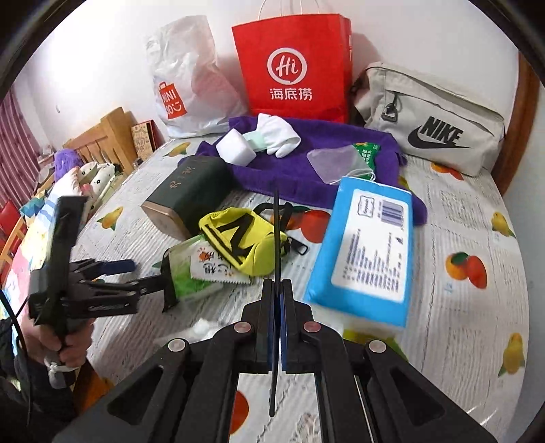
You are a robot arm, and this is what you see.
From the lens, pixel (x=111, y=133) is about 66.2 cm away.
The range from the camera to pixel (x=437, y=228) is 23.7 cm.
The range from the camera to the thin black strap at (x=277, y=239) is 15.4 cm.
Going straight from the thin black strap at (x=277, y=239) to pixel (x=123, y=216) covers 36.0 cm.
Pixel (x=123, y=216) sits 33.7 cm from the camera.
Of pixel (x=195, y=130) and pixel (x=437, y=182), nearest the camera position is pixel (x=437, y=182).
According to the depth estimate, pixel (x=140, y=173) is 43.2 cm from the camera.
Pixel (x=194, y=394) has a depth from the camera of 4.0 cm.
